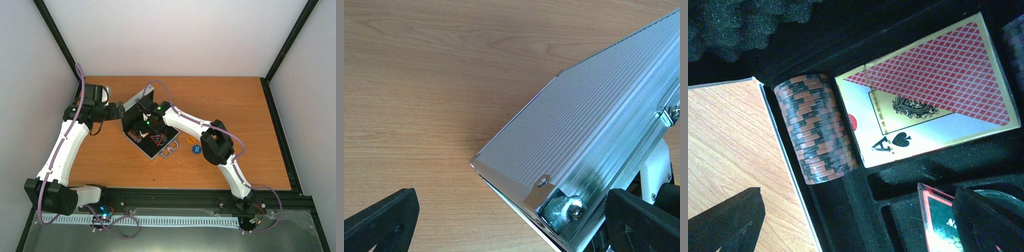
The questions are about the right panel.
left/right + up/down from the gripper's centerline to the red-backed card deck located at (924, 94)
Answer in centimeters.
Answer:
Go 3.8cm right and 3.7cm up.
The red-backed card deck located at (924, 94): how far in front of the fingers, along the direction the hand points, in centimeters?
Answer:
Close to 4.4cm.
